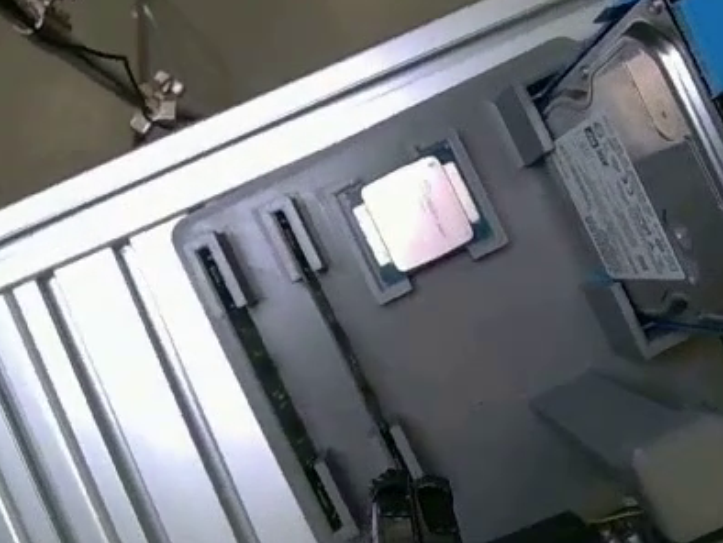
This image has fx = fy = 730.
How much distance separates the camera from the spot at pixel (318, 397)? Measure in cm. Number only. 32.9
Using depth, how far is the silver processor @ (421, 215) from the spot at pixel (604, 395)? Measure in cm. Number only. 10.6
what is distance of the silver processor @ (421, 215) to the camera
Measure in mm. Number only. 317
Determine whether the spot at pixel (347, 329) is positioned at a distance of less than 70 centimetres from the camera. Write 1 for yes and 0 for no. 1
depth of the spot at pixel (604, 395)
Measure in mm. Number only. 280
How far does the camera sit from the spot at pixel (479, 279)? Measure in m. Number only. 0.329
